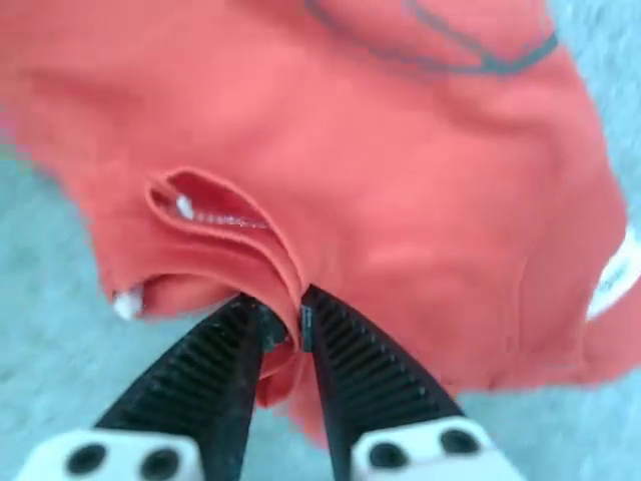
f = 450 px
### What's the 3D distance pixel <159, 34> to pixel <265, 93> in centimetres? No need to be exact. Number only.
3

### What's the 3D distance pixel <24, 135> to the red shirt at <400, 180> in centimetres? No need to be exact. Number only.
12

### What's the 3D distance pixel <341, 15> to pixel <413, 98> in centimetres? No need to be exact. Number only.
3

